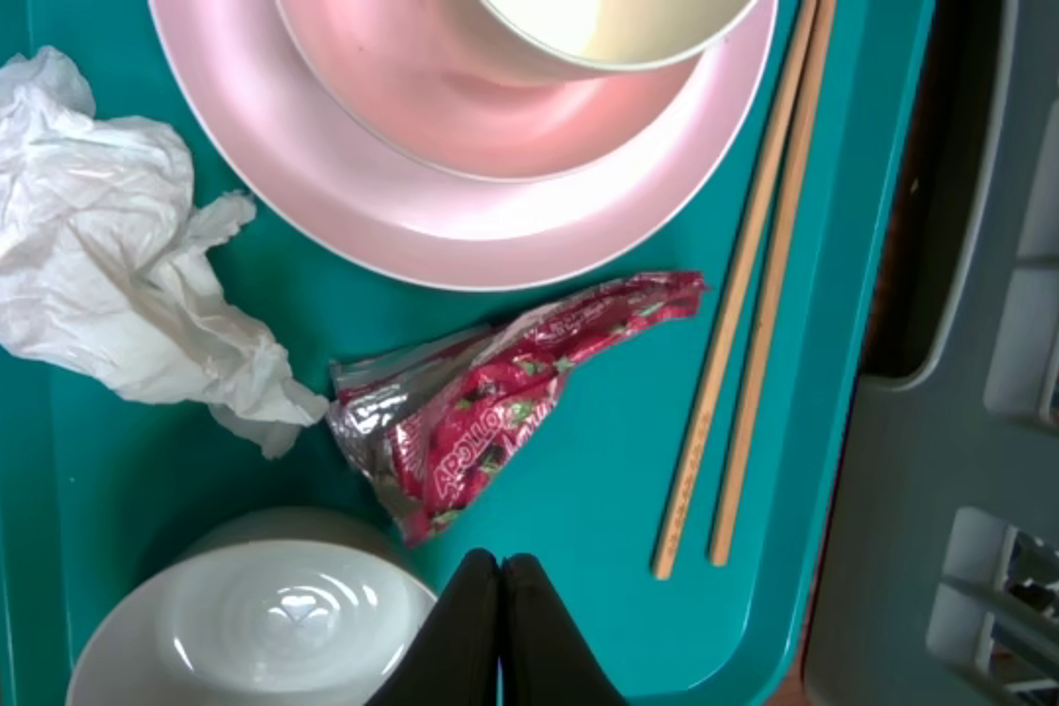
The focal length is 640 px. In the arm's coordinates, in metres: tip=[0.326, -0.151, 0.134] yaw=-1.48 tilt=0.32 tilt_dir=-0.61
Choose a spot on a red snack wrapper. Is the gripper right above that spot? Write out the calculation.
Red snack wrapper: at (446, 403)
Spot straight below the gripper: (431, 408)
Gap right in the image ≈ 0.005 m
Gap up in the image ≈ 0.000 m
Image right, in the arm's axes = (cos(yaw), sin(yaw)) = (cos(-1.48), sin(-1.48)) = (0.091, -0.996)
Image up, in the arm's axes = (-sin(yaw), cos(yaw)) = (0.996, 0.091)
Move = gap right * image right + gap up * image up = 0.005 * (0.091, -0.996) + 0.000 * (0.996, 0.091) = (0.000, -0.005) m
New position = tip + move = (0.326, -0.151) + (0.000, -0.005) = (0.326, -0.156) m
Length of the move = sqrt(0.000^2 + (-0.005)^2) = 0.005 m
Lined up (within 0.02 m)? 0.005 < 0.02, so yes
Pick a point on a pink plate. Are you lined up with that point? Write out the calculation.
Pink plate: at (489, 130)
Spot straight below the gripper: (431, 408)
Gap right in the image ≈ 0.022 m
Gap up in the image ≈ 0.080 m
Image right, in the arm's axes = (cos(yaw), sin(yaw)) = (cos(-1.48), sin(-1.48)) = (0.091, -0.996)
Image up, in the arm's axes = (-sin(yaw), cos(yaw)) = (0.996, 0.091)
Move = gap right * image right + gap up * image up = 0.022 * (0.091, -0.996) + 0.080 * (0.996, 0.091) = (0.082, -0.015) m
New position = tip + move = (0.326, -0.151) + (0.082, -0.015) = (0.408, -0.166) m
Length of the move = sqrt(0.082^2 + (-0.015)^2) = 0.083 m
Lined up (within 0.02 m)? 0.083 >= 0.02, so no
